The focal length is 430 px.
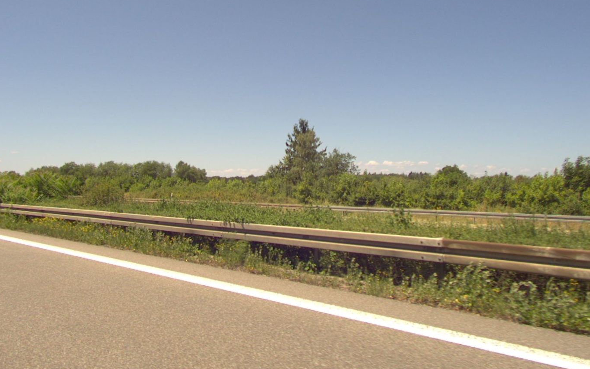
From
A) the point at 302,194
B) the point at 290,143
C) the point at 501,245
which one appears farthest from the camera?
the point at 290,143

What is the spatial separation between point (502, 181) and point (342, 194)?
12123mm

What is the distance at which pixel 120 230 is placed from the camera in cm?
1036

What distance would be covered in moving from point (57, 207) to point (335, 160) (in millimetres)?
39499

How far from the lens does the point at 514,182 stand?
31.7 metres

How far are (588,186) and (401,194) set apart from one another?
1149 cm

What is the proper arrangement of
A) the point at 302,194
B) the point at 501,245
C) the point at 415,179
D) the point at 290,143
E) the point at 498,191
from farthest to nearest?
1. the point at 290,143
2. the point at 302,194
3. the point at 415,179
4. the point at 498,191
5. the point at 501,245

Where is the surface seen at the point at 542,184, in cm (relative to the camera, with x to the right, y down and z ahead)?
(1621, -2, 3012)

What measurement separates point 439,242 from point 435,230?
1.15 meters

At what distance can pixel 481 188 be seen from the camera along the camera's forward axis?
32.1 m

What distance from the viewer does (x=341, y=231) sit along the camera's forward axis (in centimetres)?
649

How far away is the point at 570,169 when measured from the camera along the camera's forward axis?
2936cm

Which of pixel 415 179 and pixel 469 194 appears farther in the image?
pixel 415 179

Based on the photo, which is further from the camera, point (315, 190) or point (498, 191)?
point (315, 190)

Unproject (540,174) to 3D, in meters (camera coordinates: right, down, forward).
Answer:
(16.67, -0.66, 31.22)

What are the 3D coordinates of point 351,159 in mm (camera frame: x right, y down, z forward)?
(6665, -2971, 52863)

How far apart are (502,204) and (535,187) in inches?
87.4

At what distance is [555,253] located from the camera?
4954 mm

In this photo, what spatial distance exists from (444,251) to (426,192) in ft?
93.6

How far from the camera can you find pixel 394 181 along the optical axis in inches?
1442

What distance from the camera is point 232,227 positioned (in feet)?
25.5

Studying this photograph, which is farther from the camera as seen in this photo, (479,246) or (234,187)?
(234,187)

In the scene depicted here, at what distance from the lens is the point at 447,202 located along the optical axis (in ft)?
105
